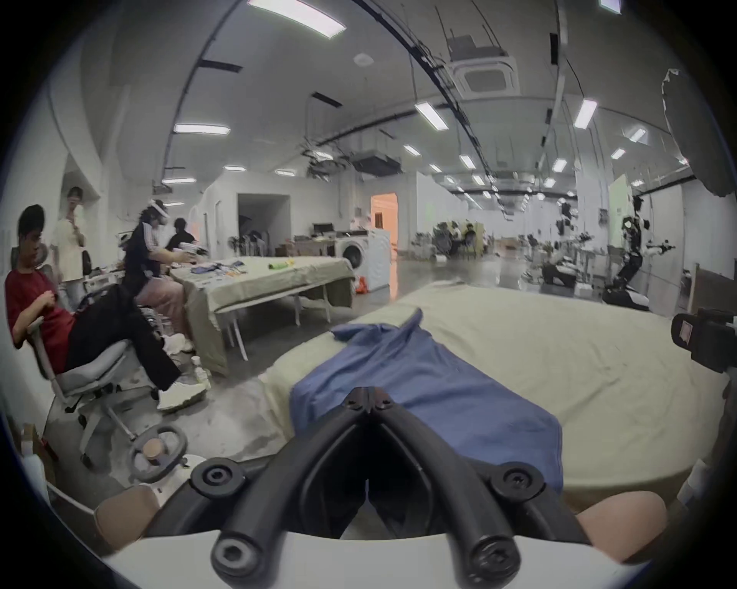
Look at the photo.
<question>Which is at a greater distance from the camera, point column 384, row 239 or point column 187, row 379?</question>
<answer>Point column 384, row 239.</answer>
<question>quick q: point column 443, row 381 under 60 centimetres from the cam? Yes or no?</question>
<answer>Yes.</answer>
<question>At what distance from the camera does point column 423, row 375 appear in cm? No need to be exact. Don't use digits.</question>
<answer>Thirty-nine centimetres.</answer>
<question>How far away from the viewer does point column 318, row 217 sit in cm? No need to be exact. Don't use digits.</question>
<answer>Seven hundred seventy centimetres.</answer>
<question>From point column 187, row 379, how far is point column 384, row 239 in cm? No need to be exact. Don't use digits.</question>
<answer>Two hundred eighty-one centimetres.</answer>
